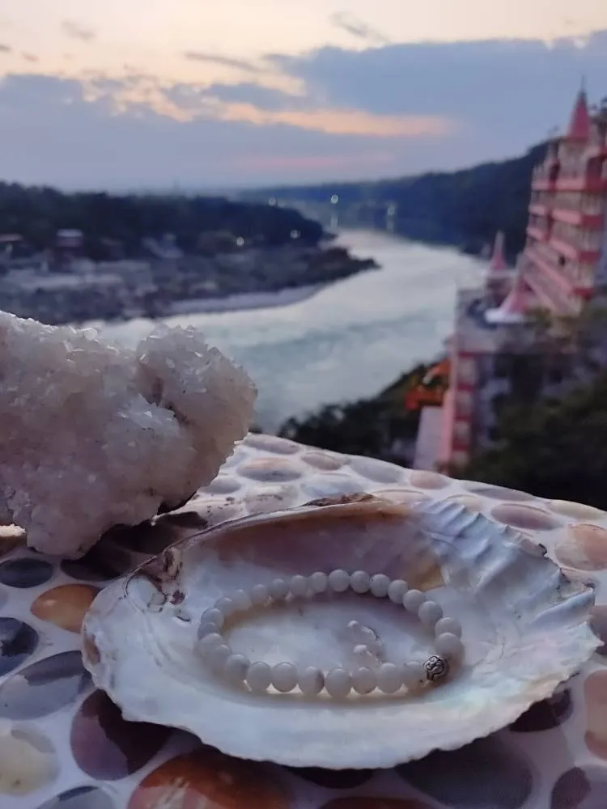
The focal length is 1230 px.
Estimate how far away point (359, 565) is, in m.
0.357
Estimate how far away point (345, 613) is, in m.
0.342
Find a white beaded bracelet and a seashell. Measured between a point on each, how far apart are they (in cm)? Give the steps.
White beaded bracelet: at (333, 676), depth ≈ 31.6 cm
Seashell: at (317, 633), depth ≈ 33.7 cm
Gap in the image plane ≈ 0.8 cm
Depth gap = 33.7 − 31.6 = 2.1 cm
Straight-line distance = √(gap in the image plane² + depth gap²) = √(0.8² + 2.1²) = 2.2 cm
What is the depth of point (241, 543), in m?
0.356
